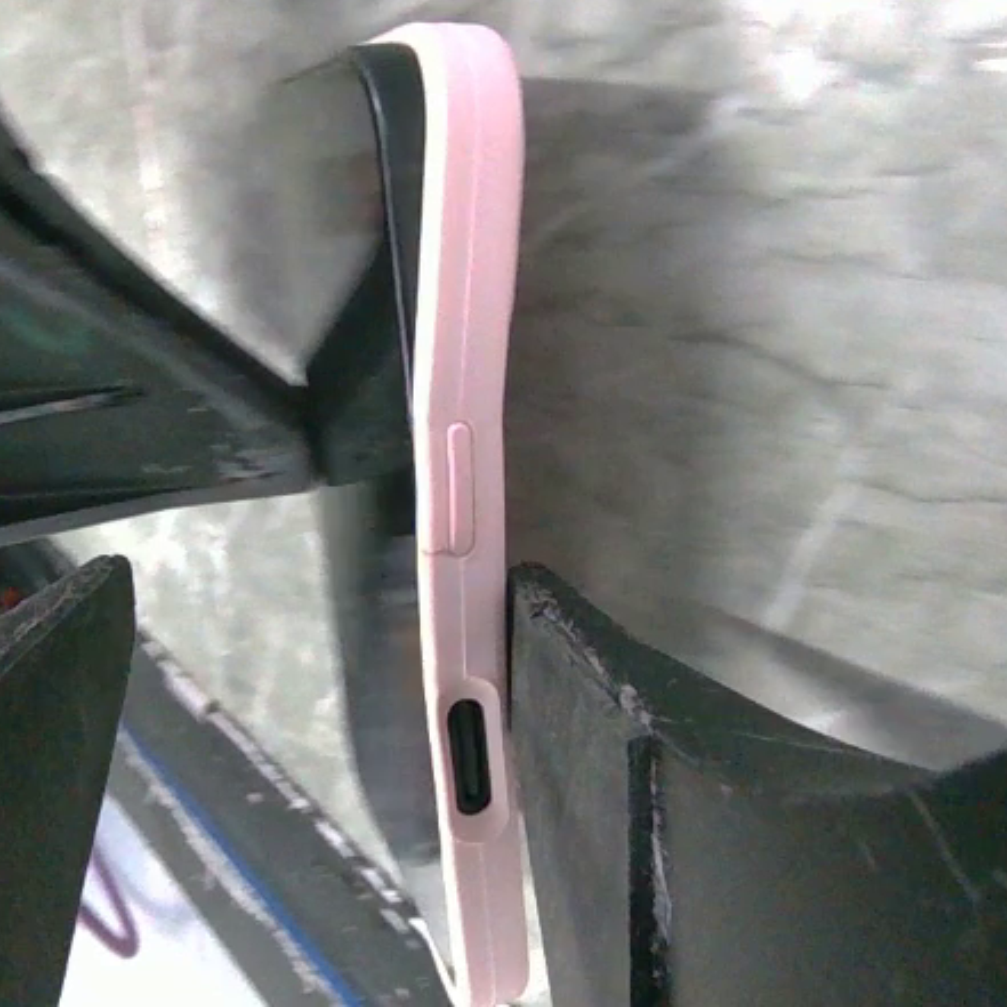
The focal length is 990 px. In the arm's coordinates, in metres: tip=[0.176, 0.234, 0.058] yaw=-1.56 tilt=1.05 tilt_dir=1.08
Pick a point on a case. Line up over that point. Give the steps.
Case: at (471, 256)
Going straight down, the gripper lands at: (543, 500)
Error right in the image ≈ 0.015 m (measured parallel to the ground, though from here the point appears left of the landing spot)
Error up in the image ≈ 0.050 m
Image right, in the arm's axes = (cos(yaw), sin(yaw)) = (cos(-1.56), sin(-1.56)) = (0.011, -1.000)
Image up, in the arm's axes = (-sin(yaw), cos(yaw)) = (1.000, 0.011)
Move = error right · image right + error up · image up = 0.015 · (0.011, -1.000) + 0.050 · (1.000, 0.011) = (0.050, -0.014) m
Goal = tip + move = (0.176, 0.234) + (0.050, -0.014) = (0.226, 0.220) m
Distance to move = √(0.050² + (-0.014)²) = 0.052 m
Lined up before the move (within 0.02 m)? 0.052 ≥ 0.02, so no
